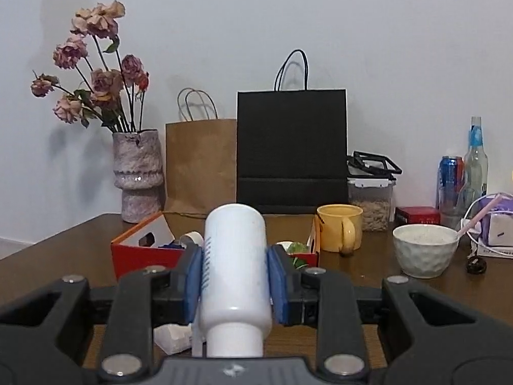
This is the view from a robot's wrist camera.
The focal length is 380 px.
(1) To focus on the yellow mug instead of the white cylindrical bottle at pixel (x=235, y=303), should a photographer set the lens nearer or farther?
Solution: Farther
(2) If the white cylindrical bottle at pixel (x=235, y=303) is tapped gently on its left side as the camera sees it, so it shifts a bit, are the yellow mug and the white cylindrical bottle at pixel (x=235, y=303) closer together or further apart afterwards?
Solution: Closer together
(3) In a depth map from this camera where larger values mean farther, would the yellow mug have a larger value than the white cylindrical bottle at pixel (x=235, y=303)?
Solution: Yes
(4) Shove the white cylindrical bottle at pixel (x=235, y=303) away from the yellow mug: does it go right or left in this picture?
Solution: Left
